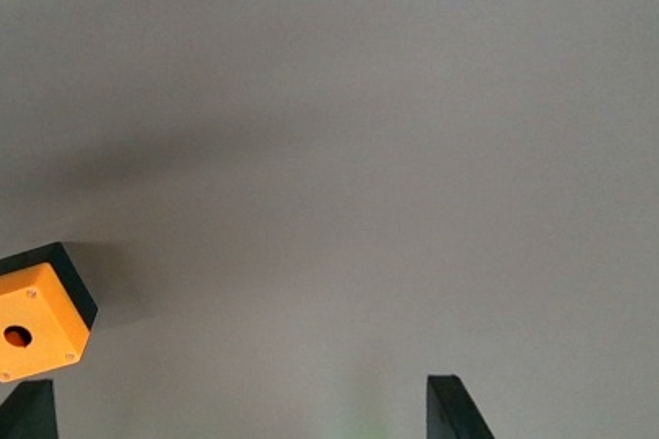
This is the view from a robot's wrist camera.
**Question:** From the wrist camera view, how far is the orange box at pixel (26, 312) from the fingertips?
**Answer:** About 36.8 centimeters.

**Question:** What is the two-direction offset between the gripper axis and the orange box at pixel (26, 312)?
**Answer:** Left by 18.1 centimeters, then down by 9.3 centimeters.

